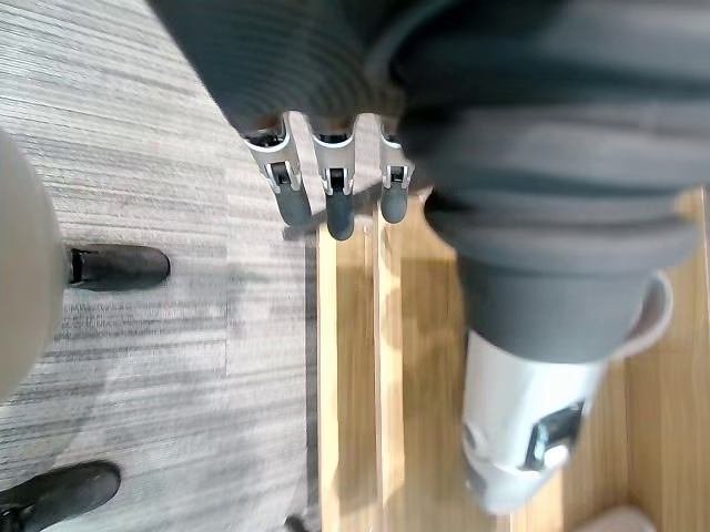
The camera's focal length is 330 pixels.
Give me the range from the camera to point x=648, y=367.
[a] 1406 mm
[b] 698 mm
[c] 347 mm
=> c
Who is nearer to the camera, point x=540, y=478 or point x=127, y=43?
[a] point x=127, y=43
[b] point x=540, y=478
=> b
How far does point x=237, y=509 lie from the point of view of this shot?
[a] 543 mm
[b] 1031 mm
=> a
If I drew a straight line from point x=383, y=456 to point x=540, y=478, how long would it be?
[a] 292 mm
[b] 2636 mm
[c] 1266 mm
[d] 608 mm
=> a
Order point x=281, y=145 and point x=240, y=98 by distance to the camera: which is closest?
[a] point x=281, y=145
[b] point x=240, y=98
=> b
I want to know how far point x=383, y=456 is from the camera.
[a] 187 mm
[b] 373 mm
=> b
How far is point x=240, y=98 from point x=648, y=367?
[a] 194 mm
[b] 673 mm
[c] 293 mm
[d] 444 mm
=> d
